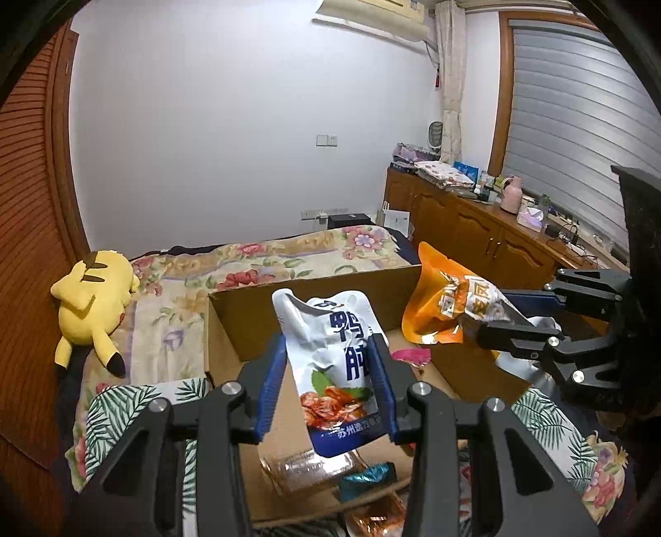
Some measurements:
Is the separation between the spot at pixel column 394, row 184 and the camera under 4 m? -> Yes.
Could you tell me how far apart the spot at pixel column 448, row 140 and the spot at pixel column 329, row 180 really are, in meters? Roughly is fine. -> 1.0
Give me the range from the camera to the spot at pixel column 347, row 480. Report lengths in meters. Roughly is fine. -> 0.2
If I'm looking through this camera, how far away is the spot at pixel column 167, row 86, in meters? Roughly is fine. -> 1.0
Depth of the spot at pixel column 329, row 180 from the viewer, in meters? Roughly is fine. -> 1.9
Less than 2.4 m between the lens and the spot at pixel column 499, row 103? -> Yes.
